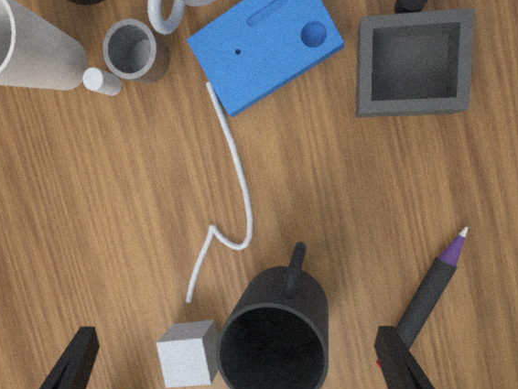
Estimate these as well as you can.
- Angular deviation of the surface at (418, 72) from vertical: 90 deg
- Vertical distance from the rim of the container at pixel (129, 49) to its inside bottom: 38mm
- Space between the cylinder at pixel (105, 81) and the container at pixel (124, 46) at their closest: 10mm
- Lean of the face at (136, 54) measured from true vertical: 89 deg
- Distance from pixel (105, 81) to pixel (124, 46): 38mm
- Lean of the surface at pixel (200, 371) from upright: 90 deg
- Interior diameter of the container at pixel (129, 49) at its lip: 40mm
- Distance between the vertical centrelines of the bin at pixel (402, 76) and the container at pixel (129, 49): 231mm
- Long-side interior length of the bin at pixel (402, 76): 61mm
